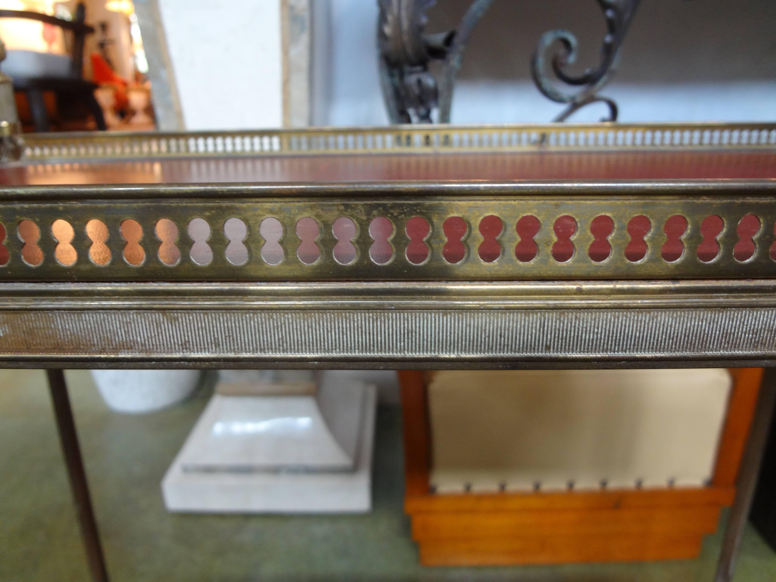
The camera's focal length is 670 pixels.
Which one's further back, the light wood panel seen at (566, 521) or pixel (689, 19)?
pixel (689, 19)
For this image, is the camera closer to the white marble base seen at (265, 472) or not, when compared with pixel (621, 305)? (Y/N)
N
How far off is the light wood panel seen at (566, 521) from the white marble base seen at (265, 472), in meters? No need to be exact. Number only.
0.51
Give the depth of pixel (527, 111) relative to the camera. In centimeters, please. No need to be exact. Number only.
131
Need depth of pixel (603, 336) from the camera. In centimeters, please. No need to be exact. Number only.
52
